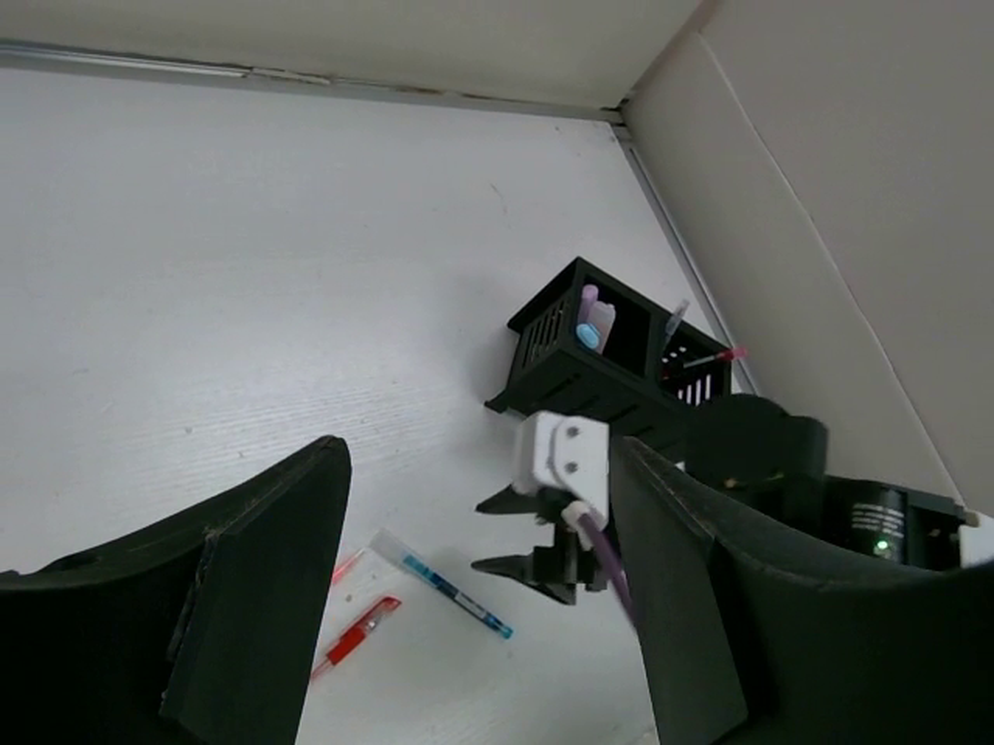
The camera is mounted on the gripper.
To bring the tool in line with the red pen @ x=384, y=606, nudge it left.
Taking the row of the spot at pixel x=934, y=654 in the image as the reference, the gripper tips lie above it.
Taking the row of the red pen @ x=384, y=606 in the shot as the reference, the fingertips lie above it.
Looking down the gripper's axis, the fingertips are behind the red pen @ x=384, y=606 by 77 mm.
